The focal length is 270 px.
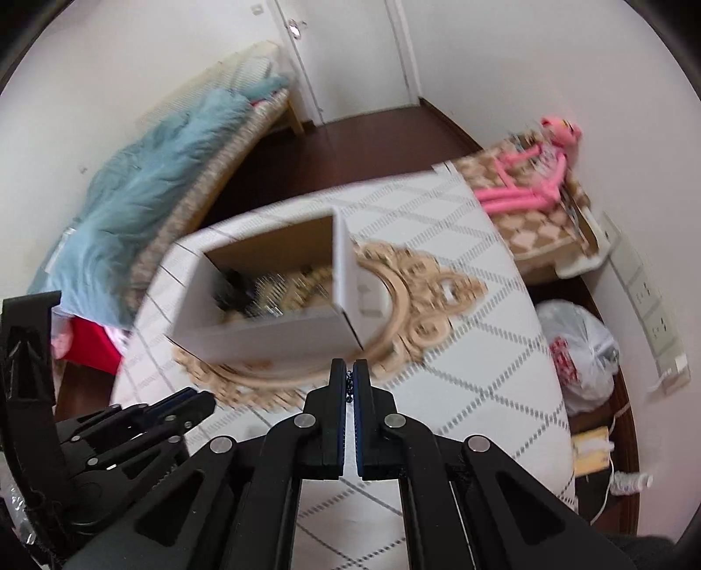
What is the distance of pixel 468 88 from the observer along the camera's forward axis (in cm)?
92.6

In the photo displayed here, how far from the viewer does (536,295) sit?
631 mm

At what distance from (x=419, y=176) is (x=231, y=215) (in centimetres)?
132.5

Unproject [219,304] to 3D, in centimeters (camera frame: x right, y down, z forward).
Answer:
(-13.3, 0.7, 25.7)

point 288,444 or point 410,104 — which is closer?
point 288,444

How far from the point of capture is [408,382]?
214 millimetres

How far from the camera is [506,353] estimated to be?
7.95 inches

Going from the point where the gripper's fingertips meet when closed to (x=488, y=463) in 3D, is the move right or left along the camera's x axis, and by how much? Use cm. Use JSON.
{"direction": "right", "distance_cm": 3.7}

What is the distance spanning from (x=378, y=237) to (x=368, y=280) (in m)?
0.07

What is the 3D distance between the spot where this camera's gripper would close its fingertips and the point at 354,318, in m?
0.09

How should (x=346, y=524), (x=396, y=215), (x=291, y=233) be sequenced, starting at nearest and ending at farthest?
(x=346, y=524)
(x=291, y=233)
(x=396, y=215)

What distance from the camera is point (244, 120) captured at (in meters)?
1.02

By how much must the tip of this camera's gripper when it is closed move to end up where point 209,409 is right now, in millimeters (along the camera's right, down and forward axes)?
(-104, 45, 39)

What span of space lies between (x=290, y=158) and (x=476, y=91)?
1.30 m

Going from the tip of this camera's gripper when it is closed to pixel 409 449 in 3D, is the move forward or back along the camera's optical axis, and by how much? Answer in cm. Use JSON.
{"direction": "back", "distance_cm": 6.4}

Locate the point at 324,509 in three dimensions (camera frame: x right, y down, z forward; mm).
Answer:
(-19, 167, 165)

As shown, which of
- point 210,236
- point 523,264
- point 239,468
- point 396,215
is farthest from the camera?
point 523,264

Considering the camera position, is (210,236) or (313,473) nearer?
(313,473)

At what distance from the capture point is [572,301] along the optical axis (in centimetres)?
57.1

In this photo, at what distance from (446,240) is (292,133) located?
2348 millimetres

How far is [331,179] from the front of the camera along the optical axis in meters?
1.34

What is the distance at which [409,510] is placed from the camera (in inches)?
1.88

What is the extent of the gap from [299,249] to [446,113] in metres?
1.76

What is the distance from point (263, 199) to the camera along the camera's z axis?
55.30 inches

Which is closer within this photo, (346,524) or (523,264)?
(346,524)

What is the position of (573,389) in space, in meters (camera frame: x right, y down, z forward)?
(0.462, 0.188, 0.388)

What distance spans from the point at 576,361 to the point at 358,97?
236.8 centimetres
